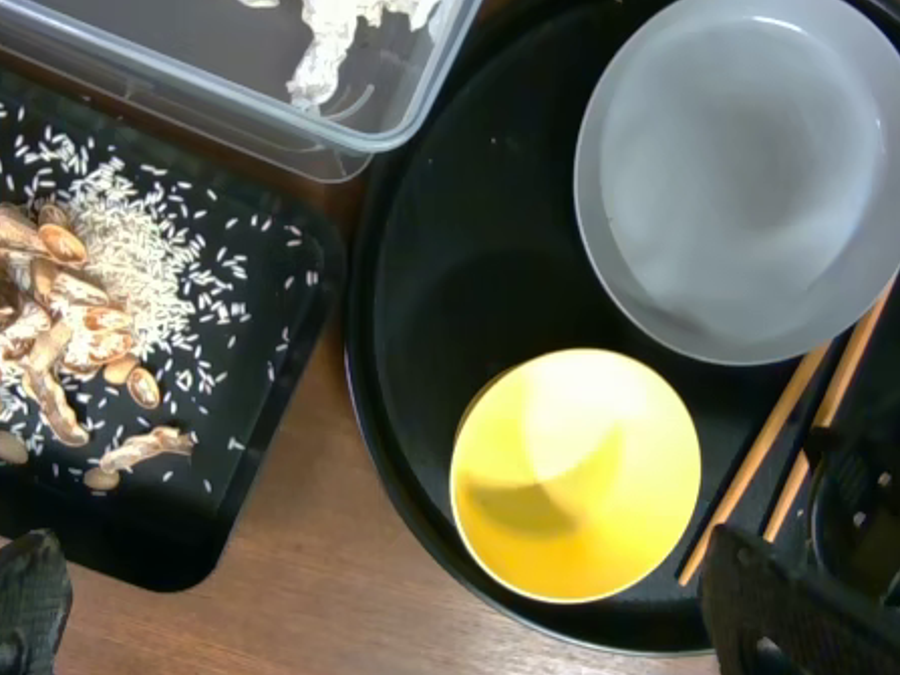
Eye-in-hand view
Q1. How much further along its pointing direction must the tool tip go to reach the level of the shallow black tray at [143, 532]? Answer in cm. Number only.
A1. 17.6

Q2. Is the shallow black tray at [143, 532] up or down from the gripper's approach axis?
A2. down

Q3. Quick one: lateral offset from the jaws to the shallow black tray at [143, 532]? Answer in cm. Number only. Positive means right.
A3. -12.3

